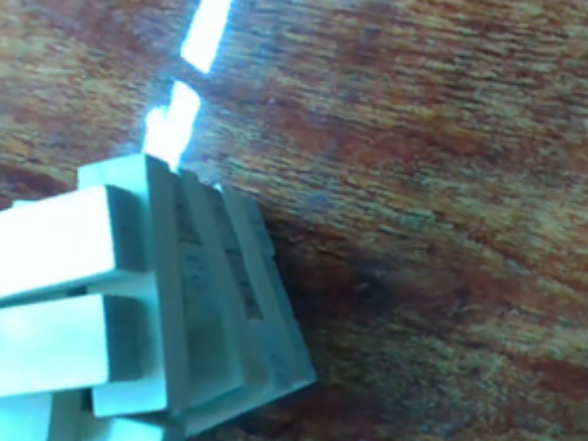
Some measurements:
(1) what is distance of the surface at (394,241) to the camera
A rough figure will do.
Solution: approximately 327 mm
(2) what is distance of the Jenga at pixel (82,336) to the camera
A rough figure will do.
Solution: approximately 251 mm
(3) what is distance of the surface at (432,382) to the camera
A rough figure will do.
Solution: approximately 314 mm
